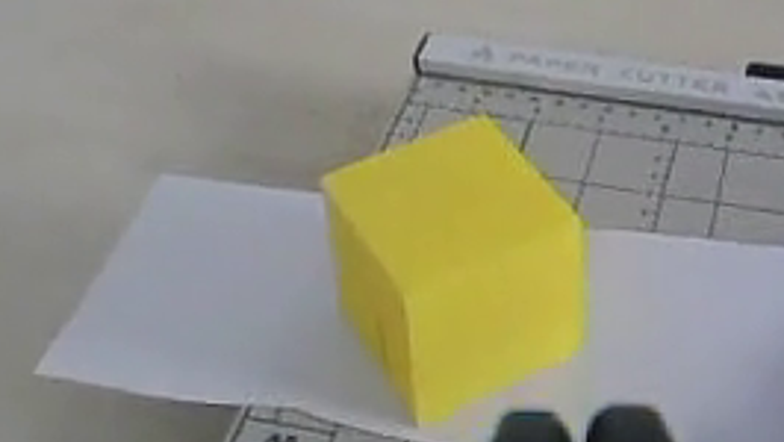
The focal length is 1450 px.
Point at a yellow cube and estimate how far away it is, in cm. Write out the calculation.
Location: (461, 260)
Edge pixels: (404, 145), (516, 382)
Size in pixels = √((516 - 404)² + (382 - 145)²) = 262 px
Real size ≈ 8.5 cm
Depth = focal length · real size / size in pixels = 1450 · 8.5 / 262 = 47.0 cm
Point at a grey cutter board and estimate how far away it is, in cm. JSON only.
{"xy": [658, 148], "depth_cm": 56.3}
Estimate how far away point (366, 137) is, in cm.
62.7
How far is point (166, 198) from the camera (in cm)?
54.3
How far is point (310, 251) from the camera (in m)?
0.52
